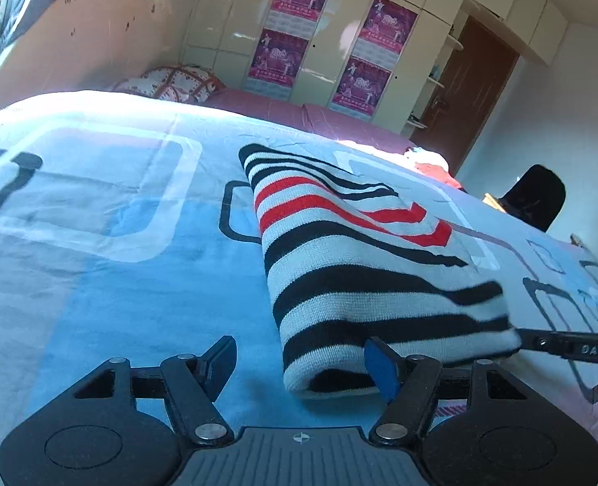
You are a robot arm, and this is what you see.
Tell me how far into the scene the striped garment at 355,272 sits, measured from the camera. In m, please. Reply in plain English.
It's roughly 0.18m from the lens.
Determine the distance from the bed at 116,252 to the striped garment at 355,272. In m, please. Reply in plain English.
They're about 0.16m apart.
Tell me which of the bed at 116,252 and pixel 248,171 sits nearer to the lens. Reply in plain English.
The bed at 116,252.
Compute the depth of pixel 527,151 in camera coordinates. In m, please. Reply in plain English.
That's 2.58m.
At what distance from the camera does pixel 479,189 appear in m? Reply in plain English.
It's about 3.29m away.
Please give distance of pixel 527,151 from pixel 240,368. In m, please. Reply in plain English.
Best guess: 3.67m.
